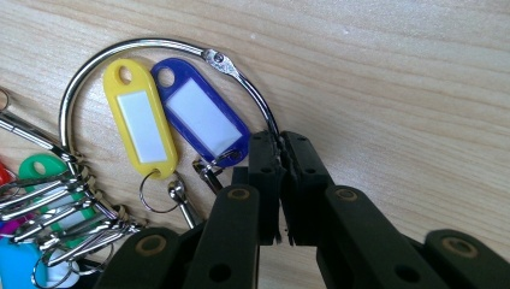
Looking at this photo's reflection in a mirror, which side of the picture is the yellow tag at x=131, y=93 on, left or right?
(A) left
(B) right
B
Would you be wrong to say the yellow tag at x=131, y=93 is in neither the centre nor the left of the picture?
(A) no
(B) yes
B
